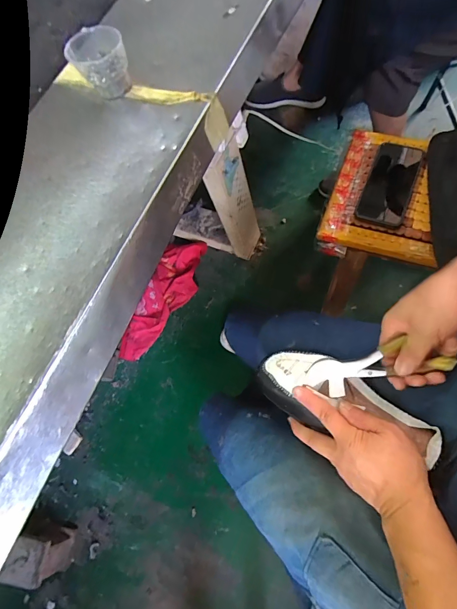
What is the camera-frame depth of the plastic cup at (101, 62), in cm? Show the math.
Opposite edges: (104, 25), (104, 97)
Real size parallel to the image plane ~ 8.6 cm
Size in pixels = 97 - 25 = 72 px
Focal length ~ 340 px
Distance = focal length * real size / size in pixels = 340 * 8.6 / 72 = 40.6 cm
